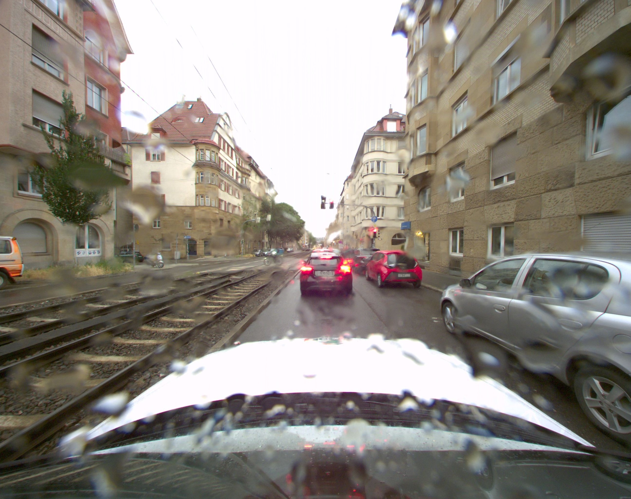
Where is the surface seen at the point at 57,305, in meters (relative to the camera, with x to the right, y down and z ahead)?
(-6.82, 1.46, 6.12)

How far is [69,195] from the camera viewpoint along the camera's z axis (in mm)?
11758

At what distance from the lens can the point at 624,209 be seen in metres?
5.37

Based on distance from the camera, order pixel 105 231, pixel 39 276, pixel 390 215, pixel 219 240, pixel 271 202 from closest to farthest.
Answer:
pixel 39 276
pixel 105 231
pixel 390 215
pixel 219 240
pixel 271 202

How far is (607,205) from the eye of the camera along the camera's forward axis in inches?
220

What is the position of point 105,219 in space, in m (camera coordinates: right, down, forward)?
(-16.06, -2.10, 17.68)

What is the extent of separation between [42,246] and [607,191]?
2492 centimetres

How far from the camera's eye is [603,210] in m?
5.67

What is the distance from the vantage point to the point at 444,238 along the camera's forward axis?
512 inches

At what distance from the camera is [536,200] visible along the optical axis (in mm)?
7425

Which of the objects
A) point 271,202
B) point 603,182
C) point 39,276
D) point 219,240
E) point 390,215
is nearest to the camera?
point 603,182

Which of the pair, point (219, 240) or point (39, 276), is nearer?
point (39, 276)

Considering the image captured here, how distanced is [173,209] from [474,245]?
37429mm

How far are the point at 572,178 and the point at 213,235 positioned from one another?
121ft

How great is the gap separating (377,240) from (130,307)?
31380 mm

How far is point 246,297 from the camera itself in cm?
759

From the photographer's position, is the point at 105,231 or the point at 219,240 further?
the point at 219,240

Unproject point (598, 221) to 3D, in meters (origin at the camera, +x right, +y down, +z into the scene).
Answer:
(6.96, -0.66, 5.89)

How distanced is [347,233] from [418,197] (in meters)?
40.6

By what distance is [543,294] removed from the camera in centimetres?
280

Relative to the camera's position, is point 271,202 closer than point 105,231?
No

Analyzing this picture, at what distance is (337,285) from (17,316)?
7.75 meters

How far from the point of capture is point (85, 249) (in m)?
16.5
